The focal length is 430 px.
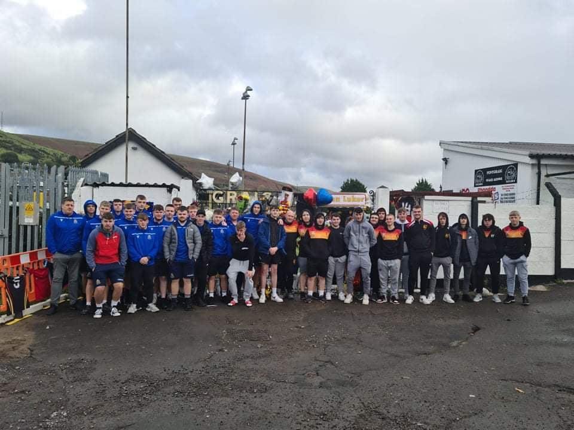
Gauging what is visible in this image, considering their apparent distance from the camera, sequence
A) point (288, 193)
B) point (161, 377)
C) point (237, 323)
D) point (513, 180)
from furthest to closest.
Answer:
1. point (513, 180)
2. point (288, 193)
3. point (237, 323)
4. point (161, 377)

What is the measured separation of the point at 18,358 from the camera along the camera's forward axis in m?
5.08

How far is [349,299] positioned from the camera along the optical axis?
8.28 meters

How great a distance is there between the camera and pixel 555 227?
34.8 feet

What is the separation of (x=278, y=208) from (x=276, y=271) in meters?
1.41

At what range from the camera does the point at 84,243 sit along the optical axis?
728cm

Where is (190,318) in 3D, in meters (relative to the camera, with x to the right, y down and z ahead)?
(-1.56, 1.67, 6.90)

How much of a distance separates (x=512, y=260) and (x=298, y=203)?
6075 mm

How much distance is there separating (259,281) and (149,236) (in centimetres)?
244

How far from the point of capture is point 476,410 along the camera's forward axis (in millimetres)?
3855

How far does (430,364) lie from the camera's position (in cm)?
504

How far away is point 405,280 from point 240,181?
15101 millimetres

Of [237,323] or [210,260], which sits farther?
[210,260]

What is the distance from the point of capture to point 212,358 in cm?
511

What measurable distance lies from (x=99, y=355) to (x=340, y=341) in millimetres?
3069

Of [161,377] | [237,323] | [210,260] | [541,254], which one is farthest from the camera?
[541,254]

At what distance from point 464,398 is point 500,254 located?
534 centimetres

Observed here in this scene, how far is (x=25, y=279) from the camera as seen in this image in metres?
7.02

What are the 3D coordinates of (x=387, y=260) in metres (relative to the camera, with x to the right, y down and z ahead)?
(1.96, 0.88, 8.34)

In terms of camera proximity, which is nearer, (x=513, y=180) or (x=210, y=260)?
(x=210, y=260)

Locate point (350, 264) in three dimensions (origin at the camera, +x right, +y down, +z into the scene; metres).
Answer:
(1.25, 0.98, 8.39)

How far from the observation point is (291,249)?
8492 mm
